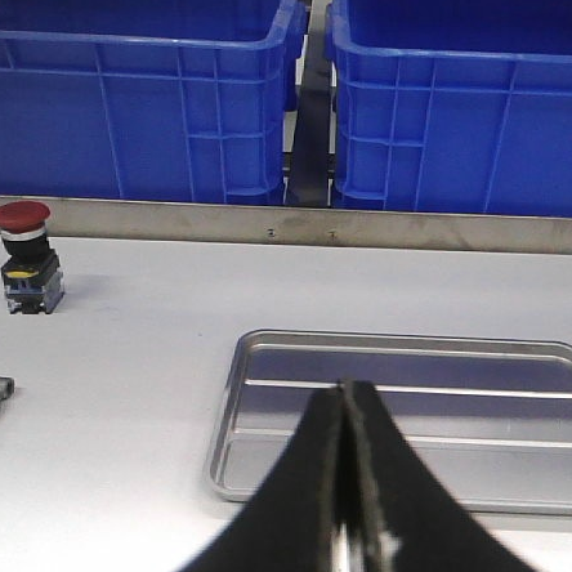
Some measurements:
[request] how much distance between gripper fingers and the silver tray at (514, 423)
Measure in mm.
[reply] 294 mm
